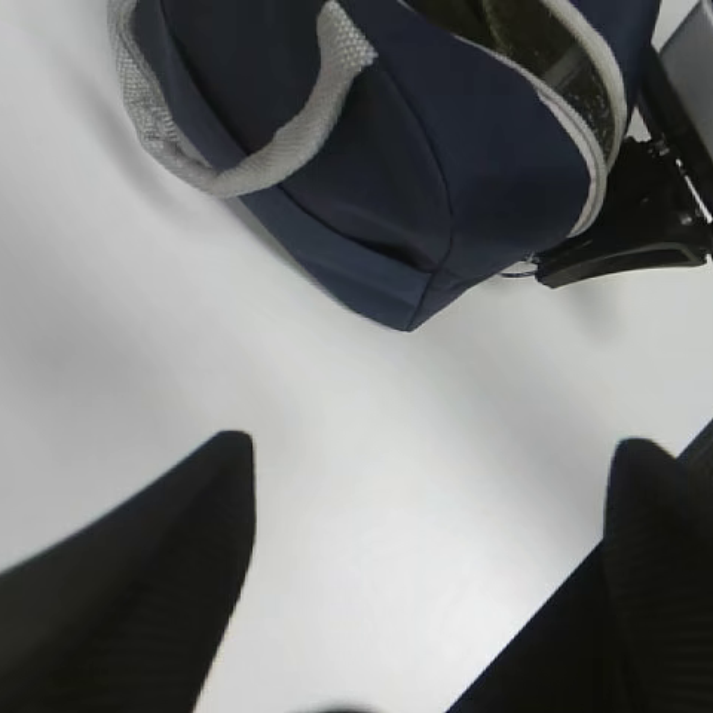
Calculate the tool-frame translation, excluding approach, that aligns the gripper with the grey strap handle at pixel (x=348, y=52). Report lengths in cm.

left by 2.4 centimetres, up by 7.2 centimetres

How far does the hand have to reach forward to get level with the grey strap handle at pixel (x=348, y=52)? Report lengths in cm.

10.9 centimetres

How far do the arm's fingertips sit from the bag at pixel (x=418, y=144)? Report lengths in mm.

123 millimetres

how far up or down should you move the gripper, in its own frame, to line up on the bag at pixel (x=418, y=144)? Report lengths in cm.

up by 4.8 centimetres

